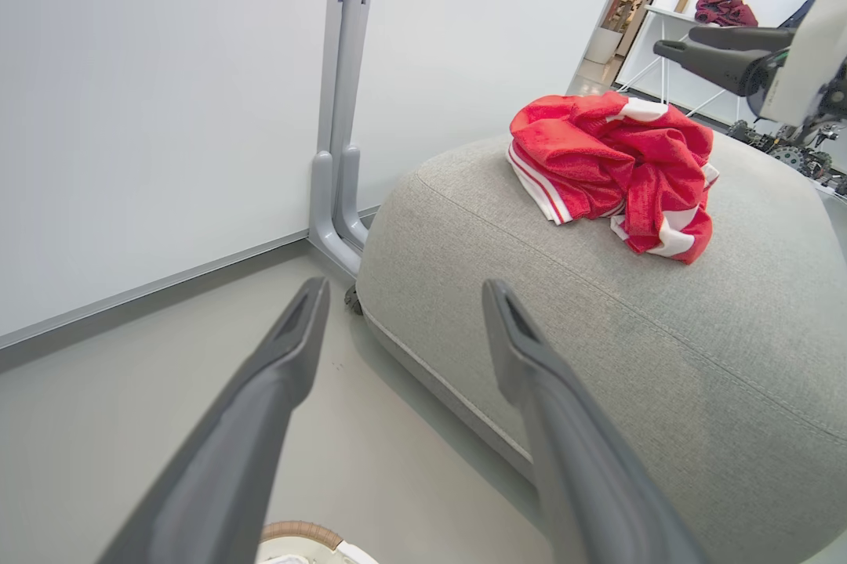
Please work out how wide the clothing is. I need it in cm. 11.7 centimetres
Which is more close to camera, the clothing or the grey partition post? the clothing
Please compute the straight-line distance between the clothing and the grey partition post. I need it in cm. 47.5 centimetres
What's the camera's distance to the seat in cm? 33.7 centimetres
